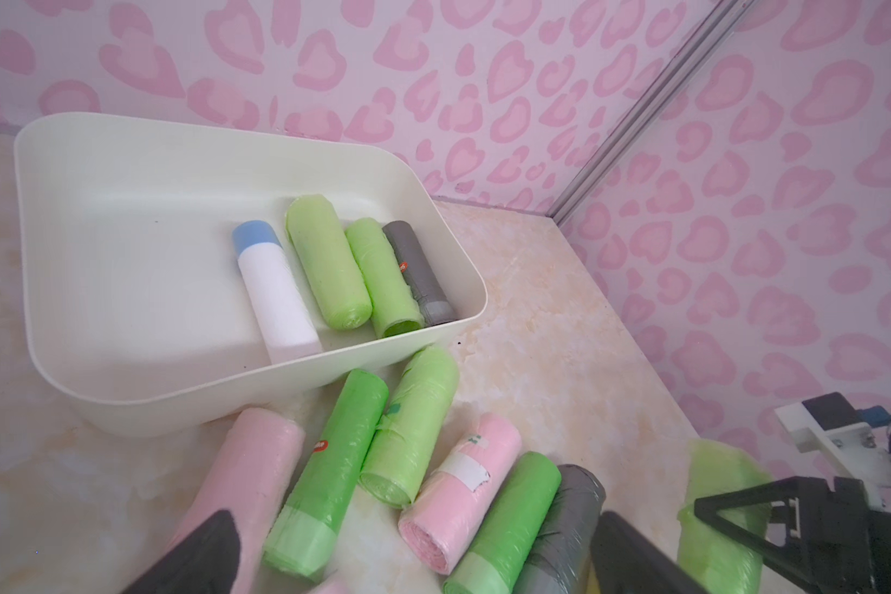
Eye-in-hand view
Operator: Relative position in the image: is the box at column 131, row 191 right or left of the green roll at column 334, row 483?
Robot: Left
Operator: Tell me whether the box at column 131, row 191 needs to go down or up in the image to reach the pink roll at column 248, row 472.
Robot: Down
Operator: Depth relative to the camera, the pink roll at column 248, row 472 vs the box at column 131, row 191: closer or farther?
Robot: Closer
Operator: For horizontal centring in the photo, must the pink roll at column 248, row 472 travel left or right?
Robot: Right
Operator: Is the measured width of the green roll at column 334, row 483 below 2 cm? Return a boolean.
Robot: False
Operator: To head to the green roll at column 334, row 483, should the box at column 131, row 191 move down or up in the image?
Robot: Down
